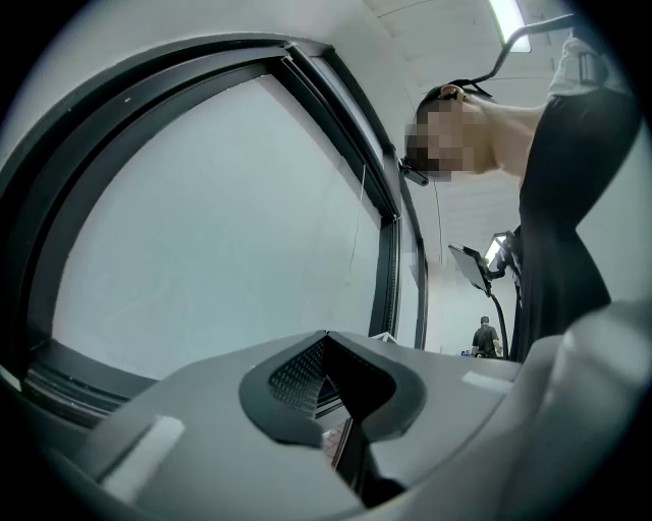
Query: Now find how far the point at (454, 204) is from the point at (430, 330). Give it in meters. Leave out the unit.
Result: 2.25
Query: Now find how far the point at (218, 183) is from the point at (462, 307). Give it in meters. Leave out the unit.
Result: 3.71
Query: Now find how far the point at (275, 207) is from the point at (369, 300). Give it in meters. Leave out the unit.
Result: 0.52
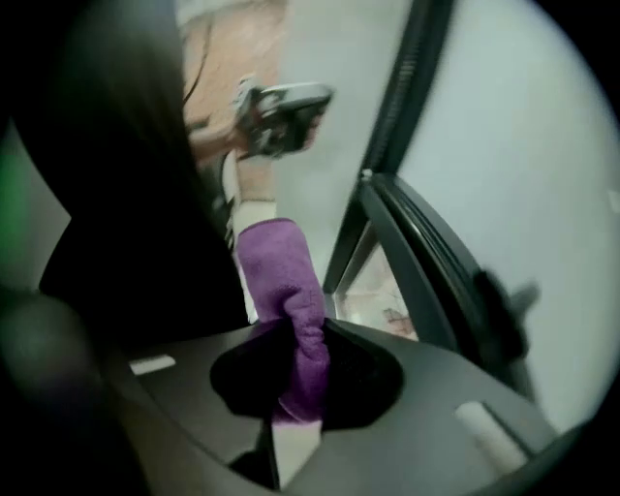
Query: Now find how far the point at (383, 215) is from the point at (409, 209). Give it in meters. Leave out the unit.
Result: 0.06
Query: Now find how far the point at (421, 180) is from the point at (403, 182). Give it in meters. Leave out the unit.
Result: 0.06
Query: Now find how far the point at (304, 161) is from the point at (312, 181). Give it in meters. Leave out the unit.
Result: 0.08
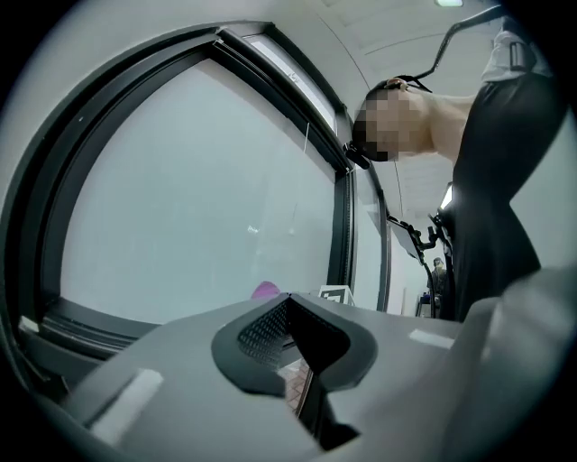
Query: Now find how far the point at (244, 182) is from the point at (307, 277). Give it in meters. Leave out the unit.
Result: 0.41
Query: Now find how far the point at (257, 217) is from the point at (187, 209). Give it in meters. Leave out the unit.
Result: 0.18
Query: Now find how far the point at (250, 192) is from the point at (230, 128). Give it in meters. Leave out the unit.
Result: 0.20
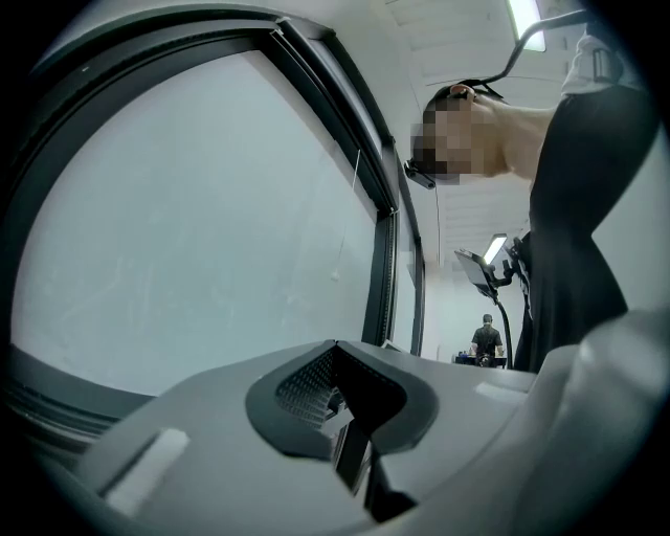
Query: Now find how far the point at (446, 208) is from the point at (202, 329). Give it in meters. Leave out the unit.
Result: 2.51
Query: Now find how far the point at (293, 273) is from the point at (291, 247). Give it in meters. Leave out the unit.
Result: 0.06
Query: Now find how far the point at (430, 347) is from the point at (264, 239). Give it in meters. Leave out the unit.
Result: 3.33
